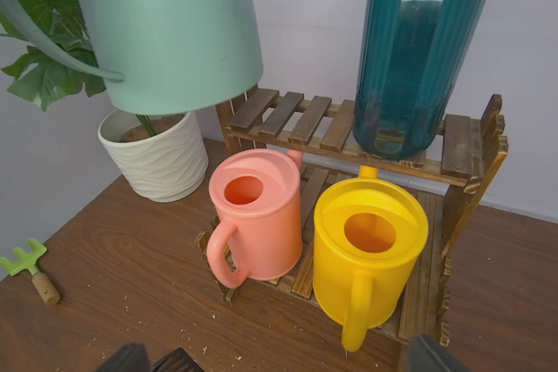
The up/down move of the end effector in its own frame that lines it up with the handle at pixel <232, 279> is 0.118 m down.
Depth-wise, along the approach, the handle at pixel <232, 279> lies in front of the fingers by 0.166 m.
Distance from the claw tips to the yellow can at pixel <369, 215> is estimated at 0.170 m.
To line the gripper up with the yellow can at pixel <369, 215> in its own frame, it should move 0.086 m to the right and 0.029 m down.
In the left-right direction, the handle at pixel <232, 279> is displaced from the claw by 0.041 m to the left.
